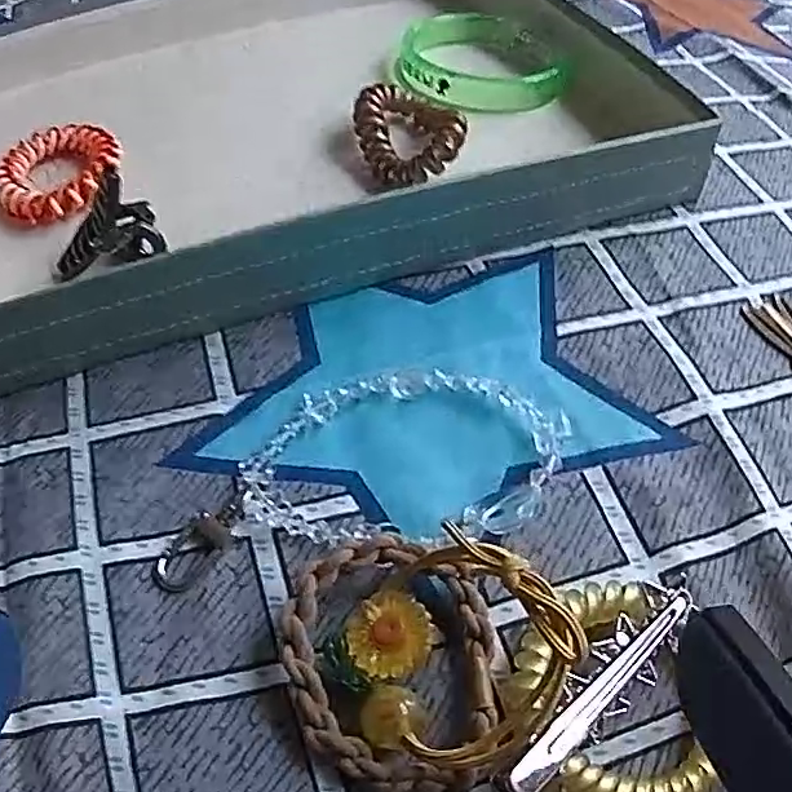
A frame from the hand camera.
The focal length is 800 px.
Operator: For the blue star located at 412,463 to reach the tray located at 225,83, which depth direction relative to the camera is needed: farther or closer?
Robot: farther
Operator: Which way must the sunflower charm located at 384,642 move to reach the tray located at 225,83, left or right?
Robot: left
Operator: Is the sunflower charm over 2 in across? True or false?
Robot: False
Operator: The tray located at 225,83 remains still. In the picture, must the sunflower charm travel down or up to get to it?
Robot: up
